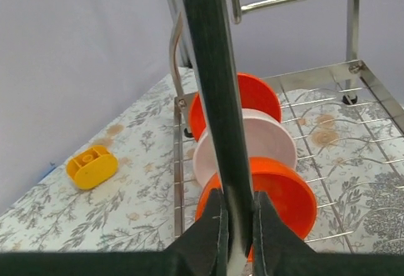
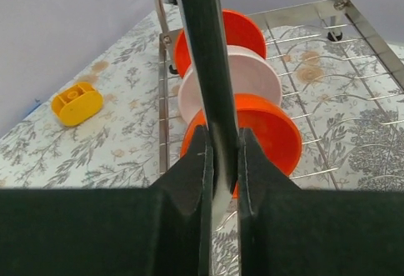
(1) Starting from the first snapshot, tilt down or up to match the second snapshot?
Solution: Down.
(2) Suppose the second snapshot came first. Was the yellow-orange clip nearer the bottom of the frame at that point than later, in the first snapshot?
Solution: No.
